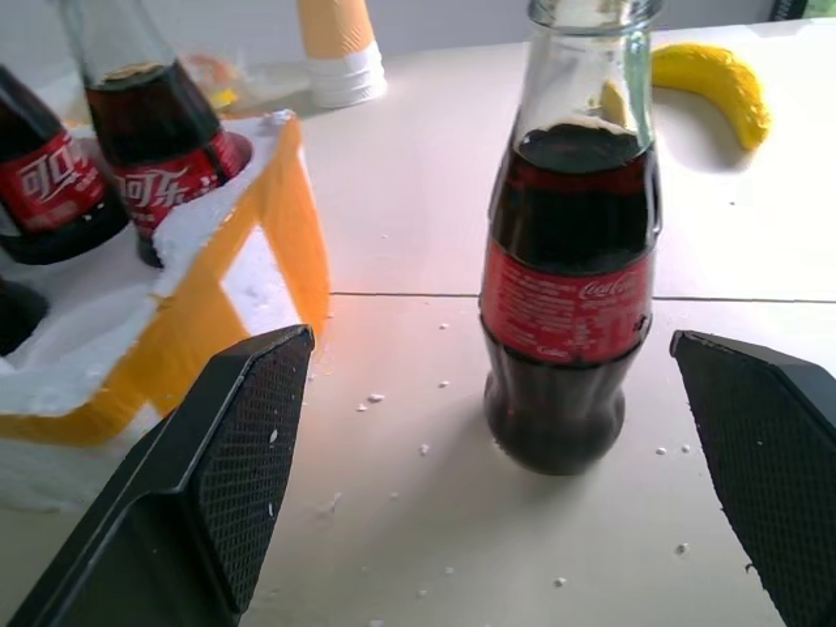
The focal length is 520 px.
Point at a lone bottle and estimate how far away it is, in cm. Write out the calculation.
Location: (571, 261)
Edge pixels: (489, 225), (655, 243)
Apparent size = √((655 - 489)² + (243 - 225)²) = 167 px
Actual size ≈ 4.6 cm
Depth = focal length · actual size / apparent size = 520 · 4.6 / 167 = 14.3 cm
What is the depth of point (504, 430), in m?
0.21
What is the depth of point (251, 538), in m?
0.07
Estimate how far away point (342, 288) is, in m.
0.30
